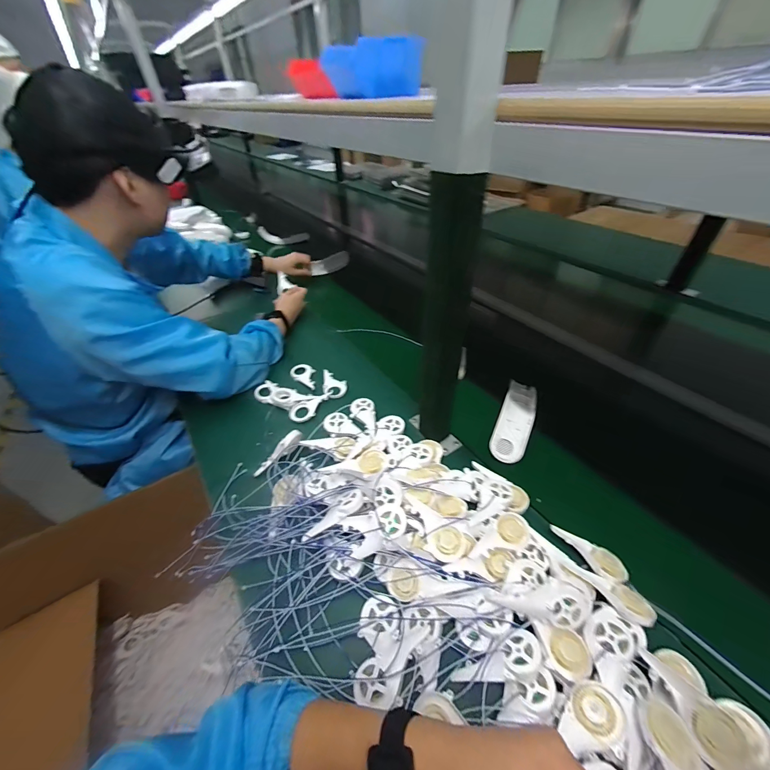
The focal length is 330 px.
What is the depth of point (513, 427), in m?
0.572
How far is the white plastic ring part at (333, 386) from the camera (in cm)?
69.7
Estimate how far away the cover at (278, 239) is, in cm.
141.8
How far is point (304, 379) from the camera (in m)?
0.712
